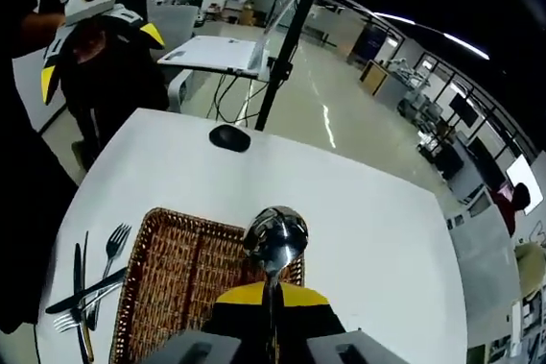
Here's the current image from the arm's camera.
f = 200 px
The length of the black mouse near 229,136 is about 3.9 inches.
